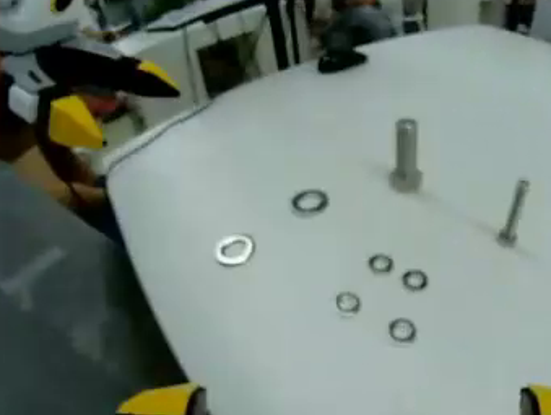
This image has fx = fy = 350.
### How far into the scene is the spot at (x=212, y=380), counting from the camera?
Somewhere near 204 mm.

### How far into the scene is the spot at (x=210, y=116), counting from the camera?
Somewhere near 553 mm.

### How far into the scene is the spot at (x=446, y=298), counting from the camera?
Somewhere near 208 mm.

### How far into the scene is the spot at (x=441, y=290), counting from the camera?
Somewhere near 214 mm.

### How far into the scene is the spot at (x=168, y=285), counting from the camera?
Somewhere near 279 mm.

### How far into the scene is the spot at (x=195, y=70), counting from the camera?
Somewhere near 2079 mm.

